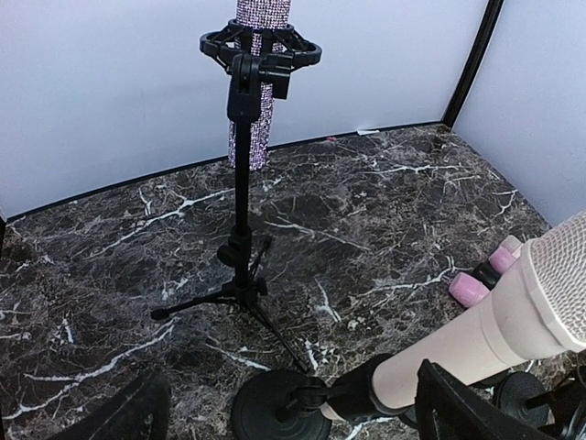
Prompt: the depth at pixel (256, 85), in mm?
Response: 166

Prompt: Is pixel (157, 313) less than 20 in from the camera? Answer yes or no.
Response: Yes

